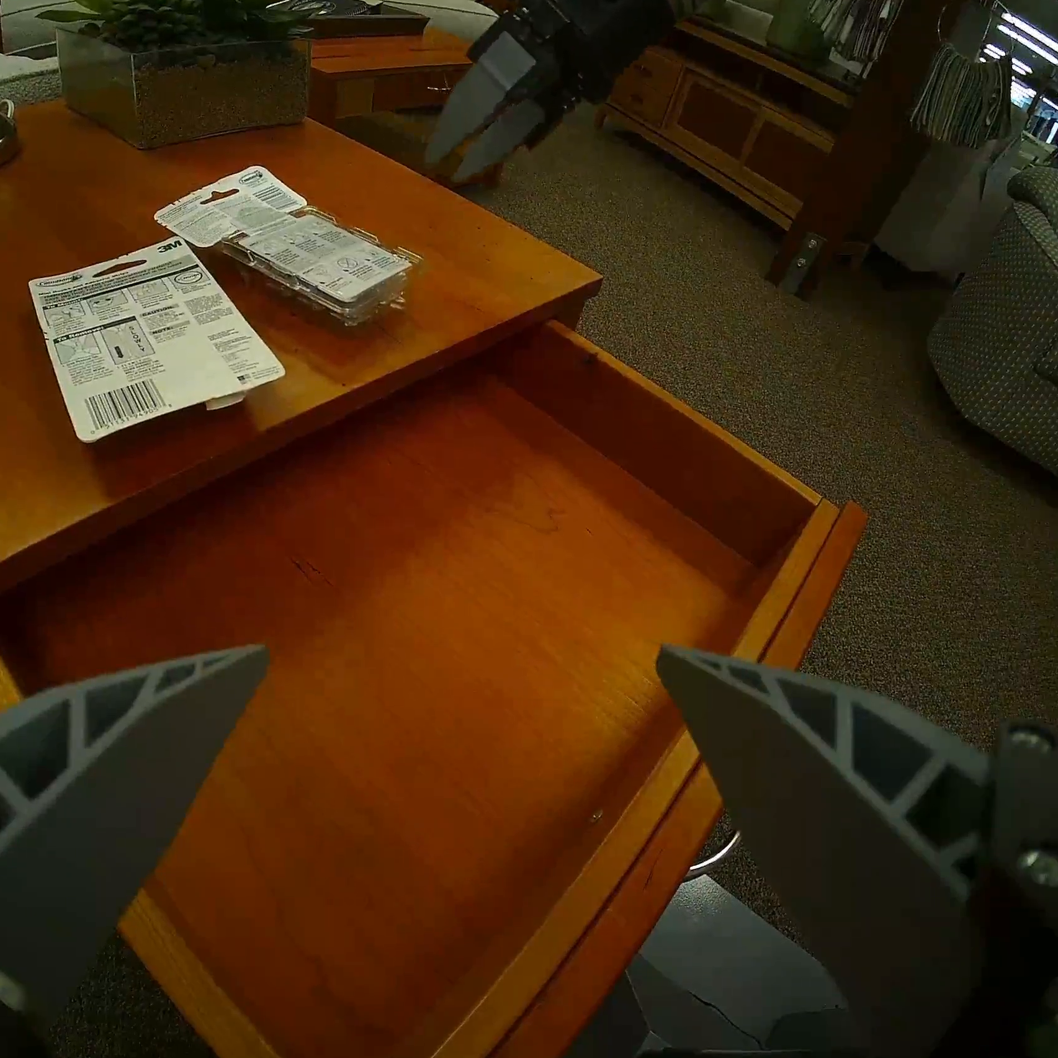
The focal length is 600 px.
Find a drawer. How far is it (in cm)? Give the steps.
Pixel: (648, 82)
Edges: (633, 116), (661, 50)
Size in pixels = sqrt((661 - 633)^2 + (116 - 50)^2) = 72 px
True size ≈ 34.7 cm
Distance from the camera = focal length * true size / size in pixels = 600 * 34.7 / 72 = 289.2 cm
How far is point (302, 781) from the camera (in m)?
0.29
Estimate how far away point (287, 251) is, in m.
0.37
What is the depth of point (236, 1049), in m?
0.16
